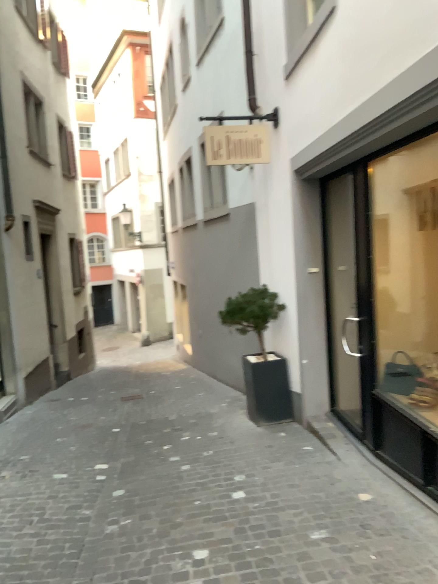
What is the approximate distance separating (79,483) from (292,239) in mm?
2853

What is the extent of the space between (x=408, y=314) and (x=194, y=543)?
87.6 inches

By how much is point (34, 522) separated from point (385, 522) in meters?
2.15

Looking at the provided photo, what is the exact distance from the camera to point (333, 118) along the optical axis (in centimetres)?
381

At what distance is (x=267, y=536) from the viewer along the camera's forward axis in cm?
270

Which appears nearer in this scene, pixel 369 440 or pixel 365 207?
pixel 365 207

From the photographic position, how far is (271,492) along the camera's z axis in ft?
10.8

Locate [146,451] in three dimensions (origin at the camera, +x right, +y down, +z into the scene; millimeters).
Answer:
(-656, 1513, 4457)

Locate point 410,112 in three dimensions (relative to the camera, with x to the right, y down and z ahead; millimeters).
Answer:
(1117, -1008, 2838)

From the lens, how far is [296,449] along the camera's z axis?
4148 millimetres

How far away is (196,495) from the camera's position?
3387 mm

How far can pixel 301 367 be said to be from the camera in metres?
4.88

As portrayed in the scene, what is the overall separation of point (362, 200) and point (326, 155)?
2.21 feet

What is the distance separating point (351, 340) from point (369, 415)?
0.85 metres

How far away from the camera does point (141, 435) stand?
16.3ft

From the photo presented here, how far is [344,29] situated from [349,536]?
335 cm

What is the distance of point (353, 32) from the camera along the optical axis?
337 centimetres

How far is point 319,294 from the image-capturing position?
483 centimetres

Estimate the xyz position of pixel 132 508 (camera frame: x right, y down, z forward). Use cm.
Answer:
(-57, 149, 326)
